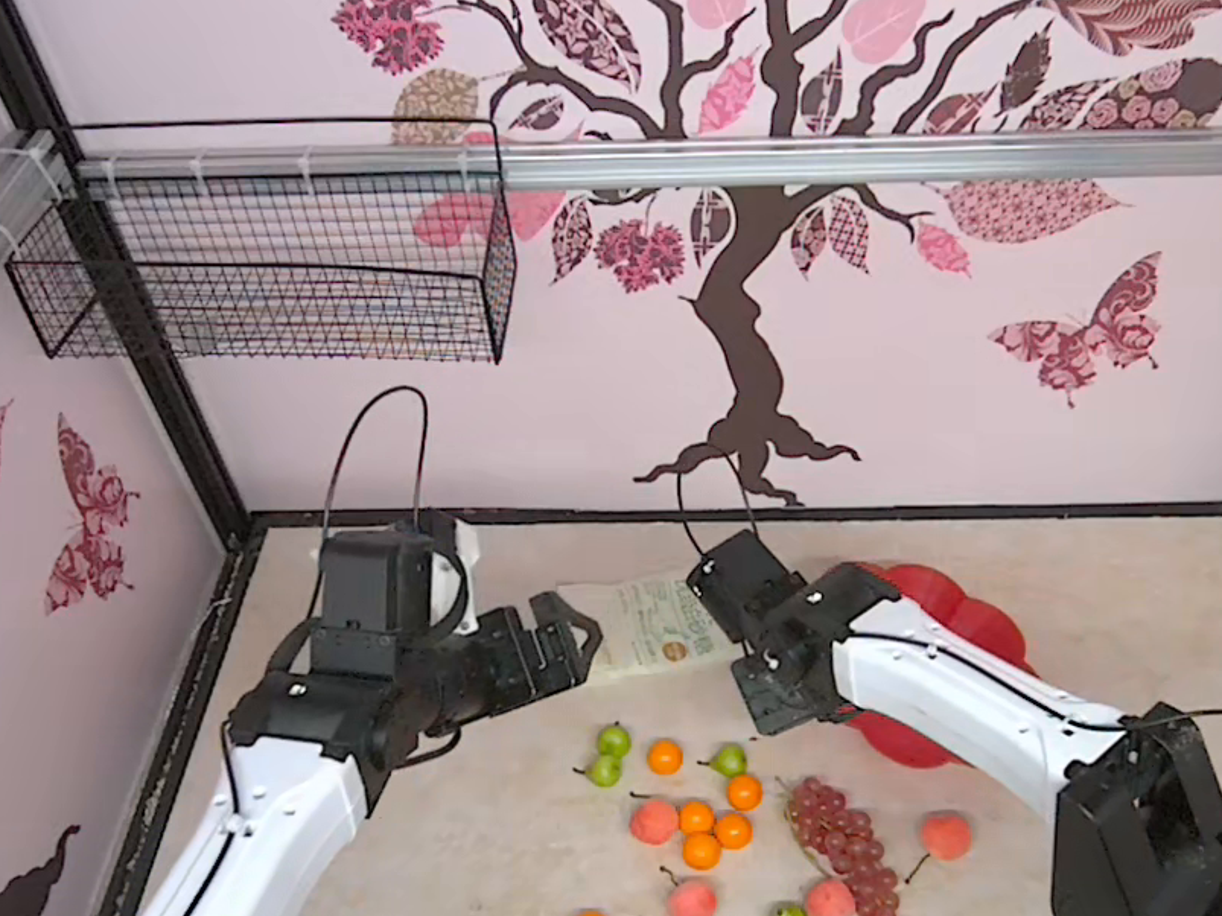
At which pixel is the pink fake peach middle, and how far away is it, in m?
(691, 903), 0.906 m
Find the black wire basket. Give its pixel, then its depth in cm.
(110, 283), 97.5 cm
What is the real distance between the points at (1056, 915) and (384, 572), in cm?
42.2
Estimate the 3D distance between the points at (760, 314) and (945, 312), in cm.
18.3
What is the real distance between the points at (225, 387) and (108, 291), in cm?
33.0
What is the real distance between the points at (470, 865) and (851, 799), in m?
0.344
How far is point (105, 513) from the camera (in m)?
1.028
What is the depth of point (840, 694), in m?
0.717
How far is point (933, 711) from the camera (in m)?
0.650
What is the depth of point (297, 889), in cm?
52.5
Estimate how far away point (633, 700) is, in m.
1.083
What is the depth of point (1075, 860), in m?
0.576
